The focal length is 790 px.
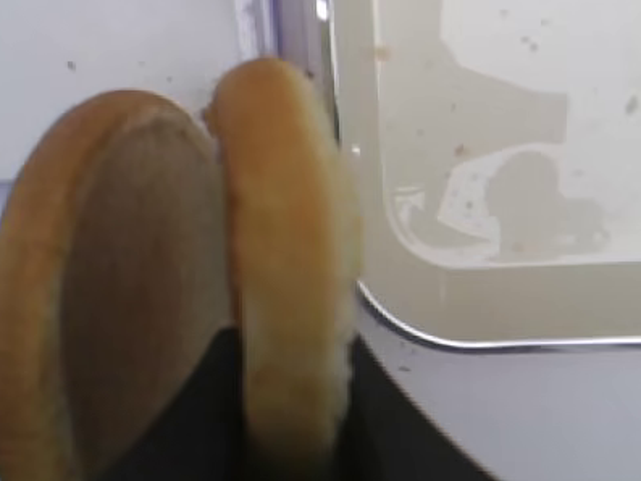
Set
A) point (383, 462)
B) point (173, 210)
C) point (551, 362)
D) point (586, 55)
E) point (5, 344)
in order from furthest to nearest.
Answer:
point (551, 362), point (586, 55), point (173, 210), point (5, 344), point (383, 462)

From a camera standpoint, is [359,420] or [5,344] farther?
[5,344]

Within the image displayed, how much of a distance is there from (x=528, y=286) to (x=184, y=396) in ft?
0.396

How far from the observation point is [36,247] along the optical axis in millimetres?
115

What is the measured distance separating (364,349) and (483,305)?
0.087 metres

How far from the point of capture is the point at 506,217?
0.642 feet

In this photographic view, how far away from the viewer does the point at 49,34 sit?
18.8 cm

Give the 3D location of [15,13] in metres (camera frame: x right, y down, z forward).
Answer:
(-0.074, -0.055, 0.187)

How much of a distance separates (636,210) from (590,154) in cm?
1.8

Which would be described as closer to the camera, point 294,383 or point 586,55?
point 294,383

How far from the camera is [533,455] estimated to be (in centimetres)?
22.3

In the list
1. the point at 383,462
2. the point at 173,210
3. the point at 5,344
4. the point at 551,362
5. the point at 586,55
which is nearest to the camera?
the point at 383,462

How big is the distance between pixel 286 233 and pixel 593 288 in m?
0.124

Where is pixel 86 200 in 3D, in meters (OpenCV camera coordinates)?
(-0.036, -0.006, 0.121)

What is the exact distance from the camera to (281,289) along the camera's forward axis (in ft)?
0.291

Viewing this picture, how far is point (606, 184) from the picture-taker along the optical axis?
0.626 ft

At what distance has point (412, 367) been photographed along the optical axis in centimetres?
21.6

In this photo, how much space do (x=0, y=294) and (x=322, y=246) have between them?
0.054m

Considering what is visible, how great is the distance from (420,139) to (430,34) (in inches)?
0.97

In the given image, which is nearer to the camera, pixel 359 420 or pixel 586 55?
pixel 359 420

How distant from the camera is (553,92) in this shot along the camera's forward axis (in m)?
0.184

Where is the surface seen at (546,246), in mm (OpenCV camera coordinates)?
(55, 1, 198)

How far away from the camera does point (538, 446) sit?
0.727 ft
